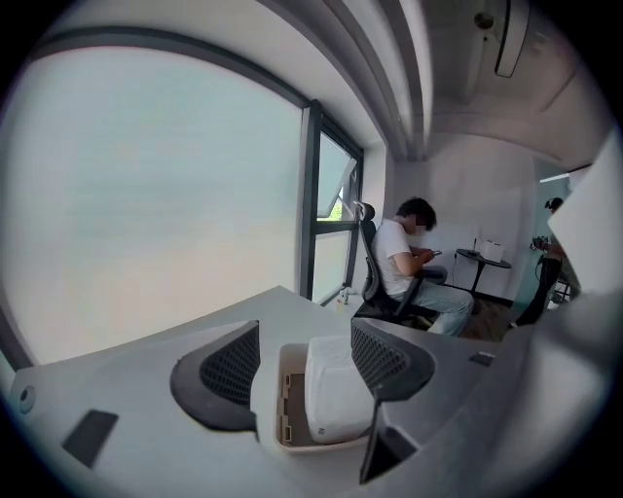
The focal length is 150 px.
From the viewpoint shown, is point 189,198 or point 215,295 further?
point 215,295

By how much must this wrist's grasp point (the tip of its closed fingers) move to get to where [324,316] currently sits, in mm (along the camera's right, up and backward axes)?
(25, -102, -205)

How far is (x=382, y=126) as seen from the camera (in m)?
1.199

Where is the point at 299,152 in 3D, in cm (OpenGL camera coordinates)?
(-7.3, 64.9, -88.0)

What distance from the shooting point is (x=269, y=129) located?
67.2cm

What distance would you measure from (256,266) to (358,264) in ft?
4.864

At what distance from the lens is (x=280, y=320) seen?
0.971 ft

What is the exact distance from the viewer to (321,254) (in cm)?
137.9

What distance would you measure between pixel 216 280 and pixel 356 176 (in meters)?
1.658

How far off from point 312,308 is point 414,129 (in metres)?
1.966

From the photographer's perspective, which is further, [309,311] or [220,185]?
[220,185]

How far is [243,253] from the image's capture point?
708mm

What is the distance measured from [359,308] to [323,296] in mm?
418

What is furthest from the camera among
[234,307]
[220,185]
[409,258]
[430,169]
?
[430,169]

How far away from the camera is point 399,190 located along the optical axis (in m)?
2.057

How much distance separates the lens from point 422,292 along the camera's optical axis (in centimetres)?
84.2

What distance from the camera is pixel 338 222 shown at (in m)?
1.364

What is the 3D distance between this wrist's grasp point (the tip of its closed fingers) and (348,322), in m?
0.228

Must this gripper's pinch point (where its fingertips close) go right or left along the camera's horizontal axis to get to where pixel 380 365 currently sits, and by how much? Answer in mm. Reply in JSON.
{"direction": "right", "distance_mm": 32}

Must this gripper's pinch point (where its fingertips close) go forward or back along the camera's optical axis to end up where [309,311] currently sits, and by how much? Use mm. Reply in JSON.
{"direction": "forward", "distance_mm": 221}

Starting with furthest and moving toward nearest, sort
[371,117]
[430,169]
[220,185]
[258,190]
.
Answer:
[430,169] → [371,117] → [258,190] → [220,185]

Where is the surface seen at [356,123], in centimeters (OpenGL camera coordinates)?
(38.3, 103.7, -96.1)

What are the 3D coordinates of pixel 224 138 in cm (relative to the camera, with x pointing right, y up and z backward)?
(-38.3, 49.2, -50.8)

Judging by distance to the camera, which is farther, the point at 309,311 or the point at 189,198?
the point at 189,198

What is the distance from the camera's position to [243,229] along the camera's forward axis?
68.6 centimetres

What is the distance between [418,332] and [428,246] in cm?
256.7

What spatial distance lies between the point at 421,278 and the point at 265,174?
3.752ft
